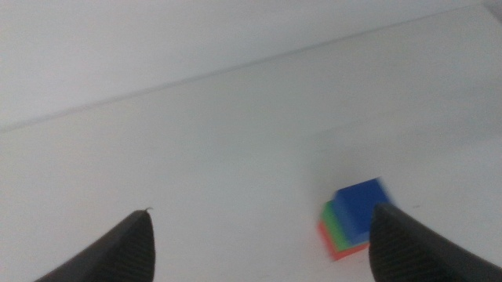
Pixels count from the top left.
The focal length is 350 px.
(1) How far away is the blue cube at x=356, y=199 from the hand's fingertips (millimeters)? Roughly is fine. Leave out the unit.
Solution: 320
